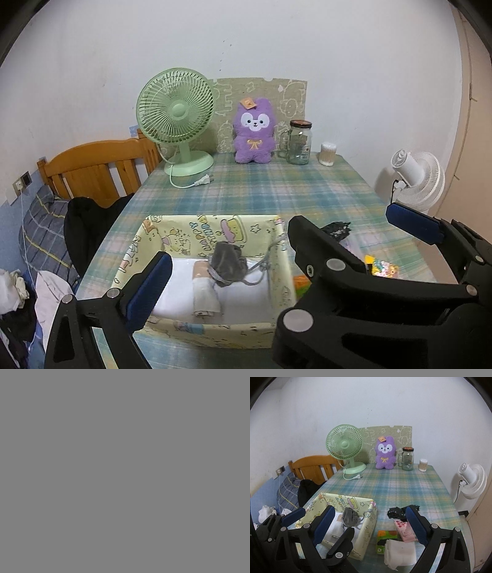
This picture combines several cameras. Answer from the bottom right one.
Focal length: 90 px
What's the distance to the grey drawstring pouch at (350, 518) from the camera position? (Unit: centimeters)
approx. 24.7cm
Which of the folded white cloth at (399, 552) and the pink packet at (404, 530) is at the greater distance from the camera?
the pink packet
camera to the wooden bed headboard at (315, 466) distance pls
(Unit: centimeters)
approx. 85.5cm
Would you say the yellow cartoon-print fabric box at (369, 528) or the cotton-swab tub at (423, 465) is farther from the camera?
the cotton-swab tub
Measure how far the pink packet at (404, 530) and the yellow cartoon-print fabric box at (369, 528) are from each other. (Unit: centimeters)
approx. 10.8cm
